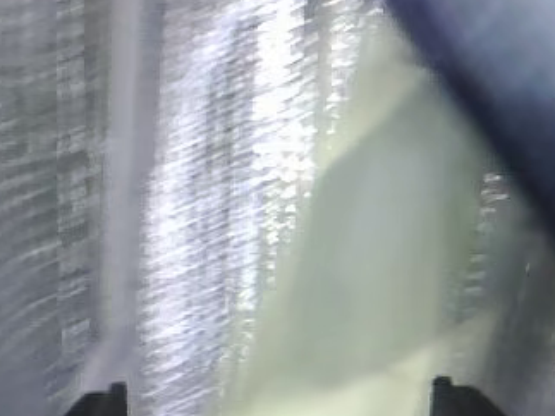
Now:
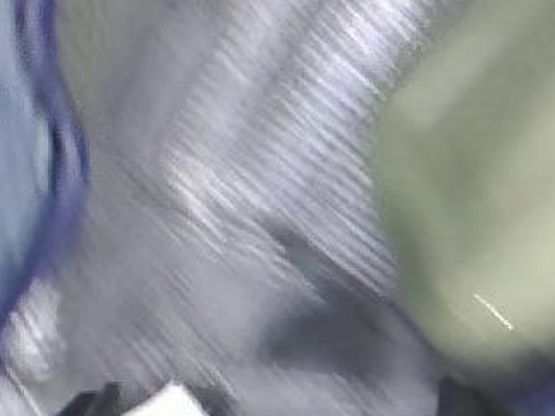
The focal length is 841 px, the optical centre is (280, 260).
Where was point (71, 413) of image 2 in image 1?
on the gripper
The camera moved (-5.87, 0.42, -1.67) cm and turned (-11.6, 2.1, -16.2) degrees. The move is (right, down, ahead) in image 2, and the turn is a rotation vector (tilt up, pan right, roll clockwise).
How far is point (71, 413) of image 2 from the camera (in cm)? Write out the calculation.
Match in image 1: it moves with the camera, so can't triangulate
Depth: about 10.7 cm
